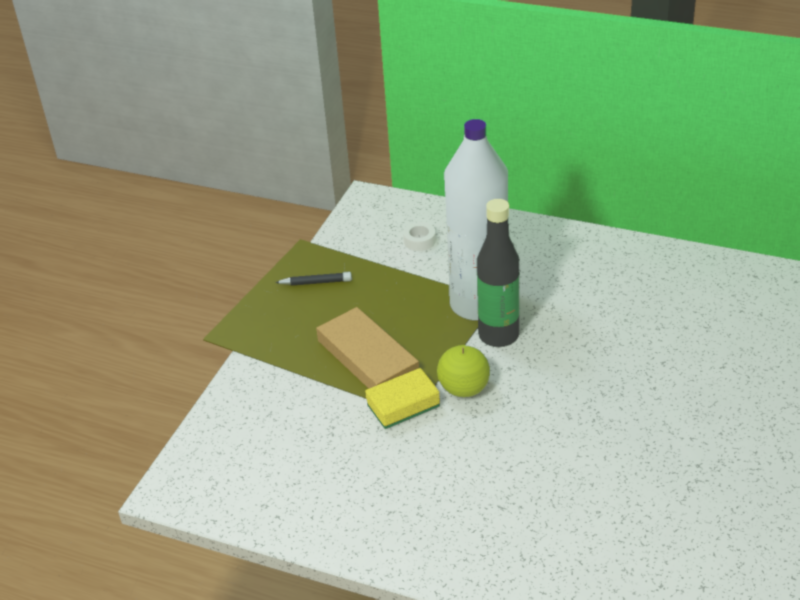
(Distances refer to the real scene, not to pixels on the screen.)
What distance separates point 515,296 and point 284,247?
1354 mm

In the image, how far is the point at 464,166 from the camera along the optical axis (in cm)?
167.0

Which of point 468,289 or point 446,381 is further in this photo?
point 468,289

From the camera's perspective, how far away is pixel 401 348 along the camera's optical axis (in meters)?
1.75

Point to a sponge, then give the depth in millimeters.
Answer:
(402, 398), 1665 millimeters

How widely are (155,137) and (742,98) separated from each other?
66.67 inches

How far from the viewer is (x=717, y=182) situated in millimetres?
2067

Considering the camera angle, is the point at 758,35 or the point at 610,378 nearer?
the point at 610,378

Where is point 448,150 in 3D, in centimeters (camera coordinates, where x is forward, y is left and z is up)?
(223.6, -8.8, 27.1)

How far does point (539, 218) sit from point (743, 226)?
1.217 feet

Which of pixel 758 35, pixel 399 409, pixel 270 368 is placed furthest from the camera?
pixel 758 35

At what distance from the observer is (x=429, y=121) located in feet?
7.25

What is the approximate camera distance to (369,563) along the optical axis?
1499mm

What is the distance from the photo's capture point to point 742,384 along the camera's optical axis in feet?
5.55

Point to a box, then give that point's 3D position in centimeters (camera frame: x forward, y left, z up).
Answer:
(365, 348), at (175.0, 4.9, -6.9)

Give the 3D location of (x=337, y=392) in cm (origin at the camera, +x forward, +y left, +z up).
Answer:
(172.8, 8.8, -13.0)

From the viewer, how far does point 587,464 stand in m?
1.60

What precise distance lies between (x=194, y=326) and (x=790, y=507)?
1601mm

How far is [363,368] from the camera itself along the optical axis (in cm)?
171.9
